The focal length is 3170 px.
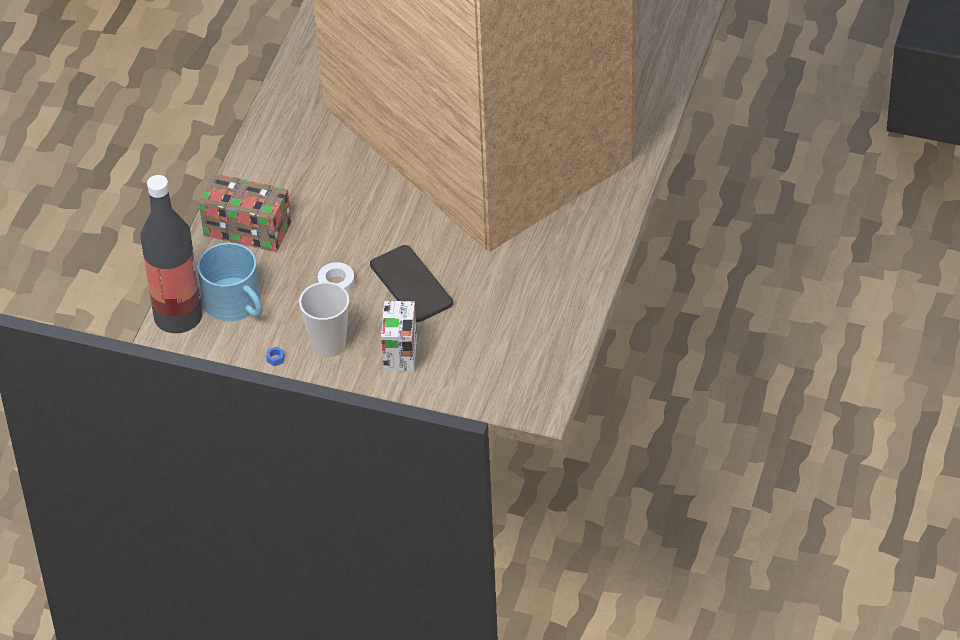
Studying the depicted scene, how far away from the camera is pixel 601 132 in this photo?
5.003m

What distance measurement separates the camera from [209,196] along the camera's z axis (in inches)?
196.35

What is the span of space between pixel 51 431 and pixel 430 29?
847 mm

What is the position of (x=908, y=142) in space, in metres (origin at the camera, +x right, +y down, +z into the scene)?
(0.815, -0.338, 6.034)

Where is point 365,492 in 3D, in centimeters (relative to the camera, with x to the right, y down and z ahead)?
(-15.7, 23.6, 433.8)

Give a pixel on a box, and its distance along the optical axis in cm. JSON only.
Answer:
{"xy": [245, 212], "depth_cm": 496.3}

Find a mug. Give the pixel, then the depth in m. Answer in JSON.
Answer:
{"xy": [229, 282], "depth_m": 4.967}

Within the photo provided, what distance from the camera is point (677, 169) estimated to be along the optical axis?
600.6cm

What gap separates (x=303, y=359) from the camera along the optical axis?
15.961 feet

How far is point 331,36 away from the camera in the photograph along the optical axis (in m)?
5.054

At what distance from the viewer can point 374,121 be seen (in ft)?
16.694

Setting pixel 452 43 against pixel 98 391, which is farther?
pixel 452 43

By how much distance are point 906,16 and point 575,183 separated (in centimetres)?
114.8

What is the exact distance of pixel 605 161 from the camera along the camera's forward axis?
5.061 metres

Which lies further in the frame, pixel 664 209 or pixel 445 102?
pixel 664 209

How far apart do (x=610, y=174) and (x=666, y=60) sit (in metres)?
0.280

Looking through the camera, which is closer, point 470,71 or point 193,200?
point 470,71

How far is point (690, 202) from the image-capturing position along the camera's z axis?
5.950 m

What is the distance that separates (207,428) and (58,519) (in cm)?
40.1
